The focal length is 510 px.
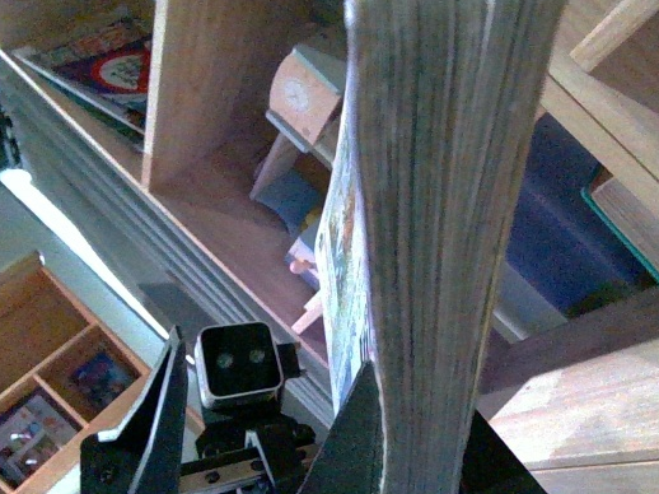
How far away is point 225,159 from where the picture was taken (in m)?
0.934

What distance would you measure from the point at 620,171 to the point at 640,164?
1.3 centimetres

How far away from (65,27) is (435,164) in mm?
1097

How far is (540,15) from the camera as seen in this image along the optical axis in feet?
0.185

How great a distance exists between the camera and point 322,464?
6.9 centimetres

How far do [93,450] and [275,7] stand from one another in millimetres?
651

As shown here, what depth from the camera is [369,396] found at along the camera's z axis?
82 millimetres

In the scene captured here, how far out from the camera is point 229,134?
933 mm

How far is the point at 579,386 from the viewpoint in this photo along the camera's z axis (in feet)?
2.179

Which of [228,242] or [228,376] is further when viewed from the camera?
[228,242]

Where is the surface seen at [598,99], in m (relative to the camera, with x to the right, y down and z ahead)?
(0.175, -0.096, 0.322)

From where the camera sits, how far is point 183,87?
0.704m

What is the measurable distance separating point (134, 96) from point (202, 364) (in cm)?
70.0

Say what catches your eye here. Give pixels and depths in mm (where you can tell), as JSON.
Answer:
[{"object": "compartmented wooden tray", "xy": [26, 390]}, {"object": "shelf board", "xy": [624, 390], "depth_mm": 581}, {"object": "wooden toy", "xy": [299, 97], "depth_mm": 599}, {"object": "white book", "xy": [445, 210], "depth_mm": 61}]

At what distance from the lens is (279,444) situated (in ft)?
0.820

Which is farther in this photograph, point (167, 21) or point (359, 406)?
point (167, 21)

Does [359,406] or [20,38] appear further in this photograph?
[20,38]

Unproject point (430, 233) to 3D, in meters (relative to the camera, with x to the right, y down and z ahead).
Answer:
(0.012, -0.002, 0.062)
